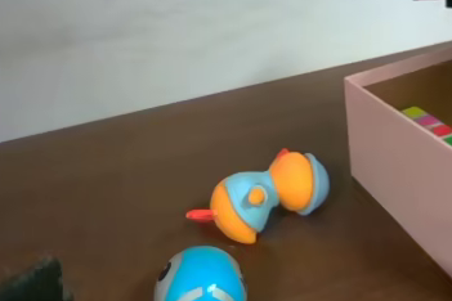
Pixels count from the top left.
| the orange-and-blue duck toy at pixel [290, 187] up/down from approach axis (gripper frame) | 12.2 cm down |
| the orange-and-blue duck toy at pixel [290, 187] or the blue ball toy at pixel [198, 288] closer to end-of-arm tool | The blue ball toy |
